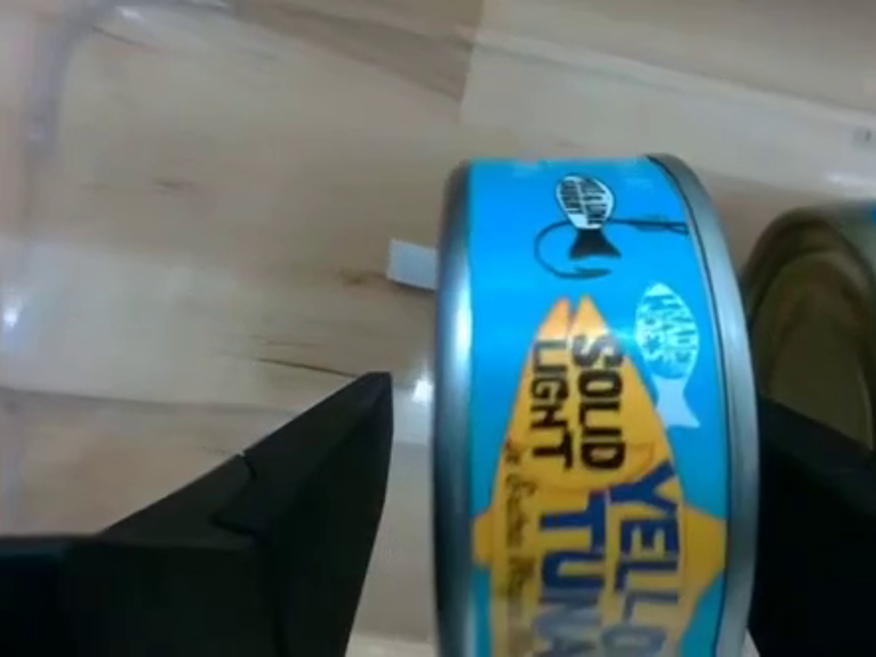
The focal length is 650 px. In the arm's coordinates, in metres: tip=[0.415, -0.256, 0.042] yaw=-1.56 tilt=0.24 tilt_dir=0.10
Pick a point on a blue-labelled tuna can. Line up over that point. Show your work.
Blue-labelled tuna can: pixel (590, 419)
Where the gripper would land: (550, 404)
Error right in the picture ≈ 0.001 m
Error up in the picture ≈ 0.010 m, ignoring height (the point only appears below the landing spot because of the viewpoint)
Picture right, in the arm's axes = (cos(yaw), sin(yaw)) = (cos(-1.56), sin(-1.56)) = (0.011, -1.000)
Picture up, in the arm's axes = (-sin(yaw), cos(yaw)) = (1.000, 0.011)
Move = error right · picture right + error up · picture up = 0.001 · (0.011, -1.000) + 0.010 · (1.000, 0.011) = (0.010, -0.001) m
Goal = tip + move = (0.415, -0.256) + (0.010, -0.001) = (0.425, -0.257) m
Distance to move = √(0.010² + (-0.001)²) = 0.010 m
Lined up before the move (within 0.02 m)? 0.010 < 0.02, so yes
